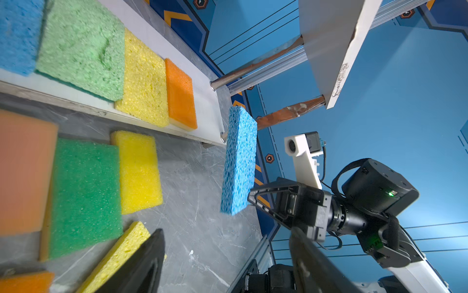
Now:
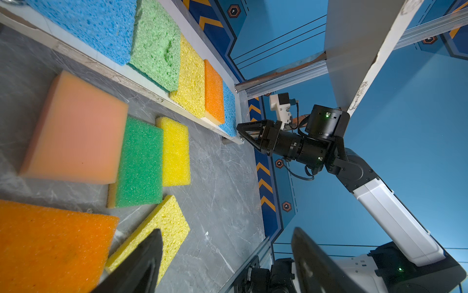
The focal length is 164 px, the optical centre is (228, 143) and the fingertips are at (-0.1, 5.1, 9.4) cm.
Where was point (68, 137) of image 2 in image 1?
out of view
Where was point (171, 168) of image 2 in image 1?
[134, 190]
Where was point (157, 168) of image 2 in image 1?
[113, 194]
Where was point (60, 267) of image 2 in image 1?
out of view
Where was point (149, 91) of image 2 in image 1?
[80, 104]
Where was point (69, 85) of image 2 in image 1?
out of view
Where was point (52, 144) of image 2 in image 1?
out of view
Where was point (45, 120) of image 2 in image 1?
out of view
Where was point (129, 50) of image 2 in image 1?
[32, 54]
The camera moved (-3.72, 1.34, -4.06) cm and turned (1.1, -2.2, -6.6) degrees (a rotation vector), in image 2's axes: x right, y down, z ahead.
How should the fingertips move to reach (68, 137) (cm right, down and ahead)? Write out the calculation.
Same point in image 1: out of view, so can't triangulate
Estimated depth ≈ 16.3 cm
Right of the camera = (x - centre x) * depth / focal length = (68 - 228) * 16.3 / 164 = -15.9 cm
Down from the camera = (y - centre y) * depth / focal length = (137 - 143) * 16.3 / 164 = -0.6 cm
Offset = (right, down, depth) - fingertips = (-15.9, -0.6, 16.3) - (-0.1, 5.1, 9.4) = (-15.8, -5.7, 6.9) cm
Is that point where the fingertips would close? no
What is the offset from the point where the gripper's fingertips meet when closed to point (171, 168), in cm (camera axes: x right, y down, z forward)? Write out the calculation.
Same point in image 1: (134, 190)
Lens distortion: small
Corrected for the turn = (134, 190) rotated by (-1.1, 2.2, 6.6) degrees = (137, 182)
Disparity in x = 137 - 171 = -34 px
Pixels from centre = 137 - 228 = -91 px
Depth = (focal length * move right - pixels from centre * move ahead) / disparity = (164 * (-3.72) - (-91) * (-4.06)) / (-34) = (-610.08 - 369.46) / (-34) = -979.54 / (-34) = 28.8 cm
Right of the camera ≈ -9.9 cm
Down from the camera ≈ 4.0 cm
Offset = (right, down, depth) - fingertips = (-9.9, 4.0, 28.8) - (-0.1, 5.1, 9.4) = (-9.8, -1.1, 19.4) cm
Is that point where the fingertips would close? no
